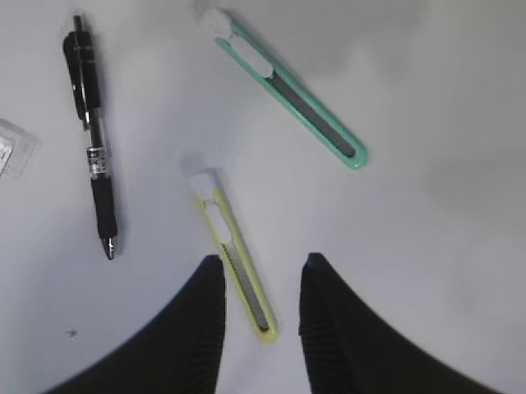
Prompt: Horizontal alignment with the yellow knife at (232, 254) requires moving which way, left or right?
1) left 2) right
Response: 1)

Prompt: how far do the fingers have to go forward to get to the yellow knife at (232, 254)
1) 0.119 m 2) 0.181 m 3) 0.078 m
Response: 1)

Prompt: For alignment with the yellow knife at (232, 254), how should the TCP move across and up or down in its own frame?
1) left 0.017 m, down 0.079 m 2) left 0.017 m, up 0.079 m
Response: 1)

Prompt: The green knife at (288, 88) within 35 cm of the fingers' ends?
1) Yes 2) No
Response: 1)

